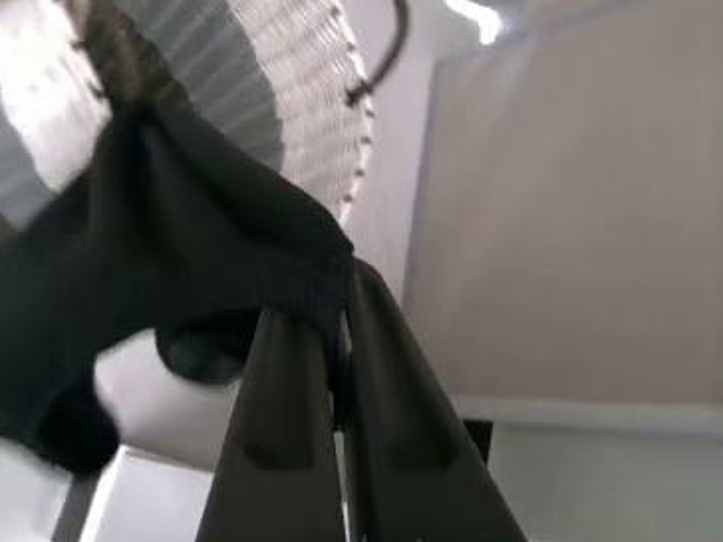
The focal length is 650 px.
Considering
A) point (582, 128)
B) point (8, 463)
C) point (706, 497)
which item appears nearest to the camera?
point (8, 463)

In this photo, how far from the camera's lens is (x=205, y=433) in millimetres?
986

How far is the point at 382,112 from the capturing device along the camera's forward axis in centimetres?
135.4

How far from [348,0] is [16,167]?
3.016 ft

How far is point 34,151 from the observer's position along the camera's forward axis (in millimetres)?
533

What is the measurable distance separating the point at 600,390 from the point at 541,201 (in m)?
0.36

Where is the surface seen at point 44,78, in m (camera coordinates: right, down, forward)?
(-0.246, -0.151, 0.474)

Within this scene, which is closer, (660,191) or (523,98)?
(660,191)

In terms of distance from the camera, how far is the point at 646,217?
1.11 metres

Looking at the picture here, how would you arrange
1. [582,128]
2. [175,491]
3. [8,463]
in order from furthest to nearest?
[582,128] > [8,463] > [175,491]

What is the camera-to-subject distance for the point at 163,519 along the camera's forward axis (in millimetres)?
673

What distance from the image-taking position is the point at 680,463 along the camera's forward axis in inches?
38.39

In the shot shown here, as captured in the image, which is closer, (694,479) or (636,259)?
(694,479)

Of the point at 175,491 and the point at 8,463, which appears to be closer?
the point at 175,491

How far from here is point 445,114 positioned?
142.2 centimetres

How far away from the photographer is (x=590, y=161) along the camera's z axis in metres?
1.20

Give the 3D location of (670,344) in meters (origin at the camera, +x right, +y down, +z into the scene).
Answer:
(0.450, 0.110, 1.018)

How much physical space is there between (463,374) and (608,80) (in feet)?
1.94

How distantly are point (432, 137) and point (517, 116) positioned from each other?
0.18 m

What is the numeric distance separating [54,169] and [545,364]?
0.85 metres

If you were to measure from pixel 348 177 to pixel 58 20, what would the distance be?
306 millimetres

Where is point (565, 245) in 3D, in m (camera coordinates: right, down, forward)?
(0.343, -0.043, 1.168)

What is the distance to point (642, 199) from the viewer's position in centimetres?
112.2
